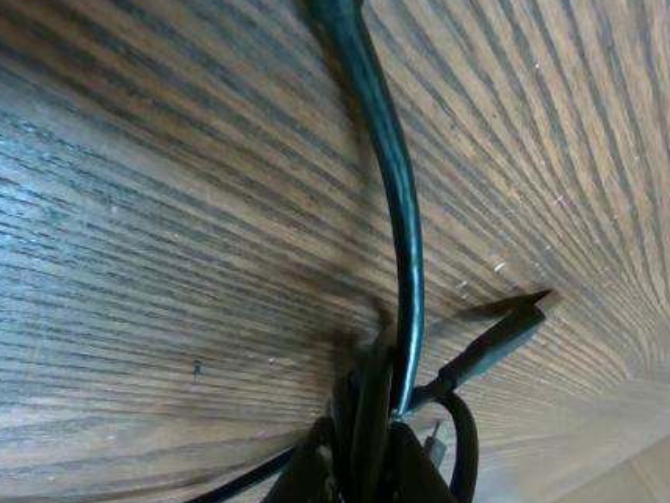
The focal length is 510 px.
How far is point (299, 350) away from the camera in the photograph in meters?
0.12

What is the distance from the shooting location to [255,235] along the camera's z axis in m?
0.09

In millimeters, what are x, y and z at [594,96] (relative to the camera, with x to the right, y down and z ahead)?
(48, -29, 92)

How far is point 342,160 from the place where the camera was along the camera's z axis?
0.08 meters

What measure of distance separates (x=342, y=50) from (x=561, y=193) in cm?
7.0

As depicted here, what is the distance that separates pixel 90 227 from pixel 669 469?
3.267ft

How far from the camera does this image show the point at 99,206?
0.07 metres

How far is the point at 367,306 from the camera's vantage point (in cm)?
11.9

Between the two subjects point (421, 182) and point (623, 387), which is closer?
point (421, 182)

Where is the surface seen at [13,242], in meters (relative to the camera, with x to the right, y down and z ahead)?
(-0.043, -0.001, 0.071)

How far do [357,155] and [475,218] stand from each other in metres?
0.04

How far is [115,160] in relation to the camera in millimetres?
68

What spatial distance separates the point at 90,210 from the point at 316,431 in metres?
0.05

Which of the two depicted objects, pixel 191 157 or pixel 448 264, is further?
pixel 448 264

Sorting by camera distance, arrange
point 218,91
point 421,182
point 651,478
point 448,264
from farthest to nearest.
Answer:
point 651,478
point 448,264
point 421,182
point 218,91

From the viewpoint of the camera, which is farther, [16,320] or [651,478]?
[651,478]

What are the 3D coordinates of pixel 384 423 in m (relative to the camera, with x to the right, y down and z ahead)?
(0.009, 0.031, 0.091)

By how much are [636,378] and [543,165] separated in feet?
0.91

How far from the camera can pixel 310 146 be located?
3.05 inches

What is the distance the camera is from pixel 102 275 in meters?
0.08

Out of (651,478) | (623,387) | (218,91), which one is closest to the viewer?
(218,91)

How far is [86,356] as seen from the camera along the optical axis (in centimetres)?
9.5

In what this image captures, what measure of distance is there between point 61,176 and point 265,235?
32 mm
